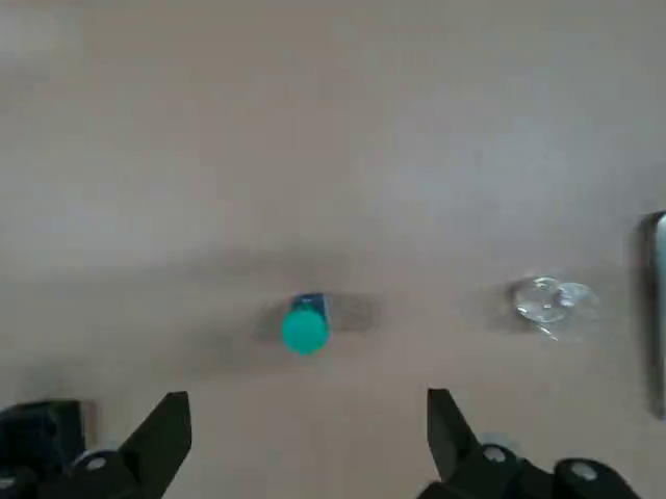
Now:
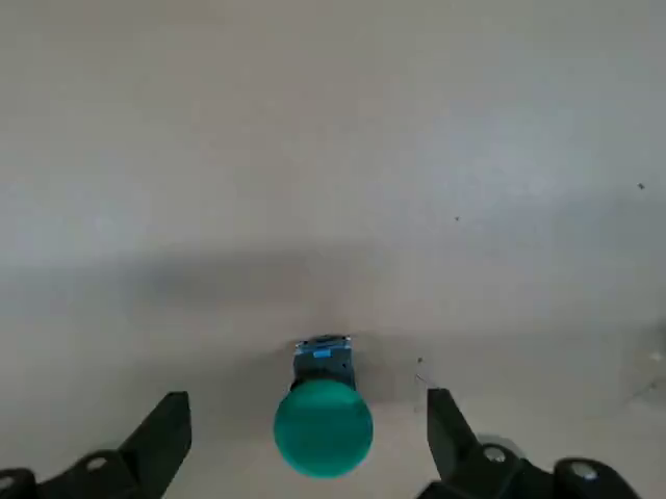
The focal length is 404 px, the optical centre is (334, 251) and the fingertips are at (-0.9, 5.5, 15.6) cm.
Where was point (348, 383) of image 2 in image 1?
[320, 314]
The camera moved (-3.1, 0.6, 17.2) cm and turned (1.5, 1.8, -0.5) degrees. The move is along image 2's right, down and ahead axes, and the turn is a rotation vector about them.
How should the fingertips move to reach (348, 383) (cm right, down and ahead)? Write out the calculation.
Match in image 1: (320, 314)
Lens distortion: small
Corrected for the turn = (320, 314) rotated by (-1.5, -1.8, 0.5) degrees = (307, 325)
Parallax in y = 325 - 383 = -58 px
Pixels from centre = 325 - 251 = 74 px
Depth = (focal length · move down - pixels from centre · move ahead) / parallax = (404 · 0.6 - 74 · 17.2) / (-58) = (242.4 - 1272.8) / (-58) = -1030.4 / (-58) = 17.8 cm
Right of the camera = (x - centre x) · depth / focal length = (348 - 334) · 17.8 / 404 = 0.6 cm
Down from the camera = (y - centre y) · depth / focal length = (383 - 251) · 17.8 / 404 = 5.8 cm
Offset = (right, down, depth) - fingertips = (0.6, 5.8, 17.8) - (-0.9, 5.5, 15.6) = (1.5, 0.3, 2.2) cm
Between the fingers? no
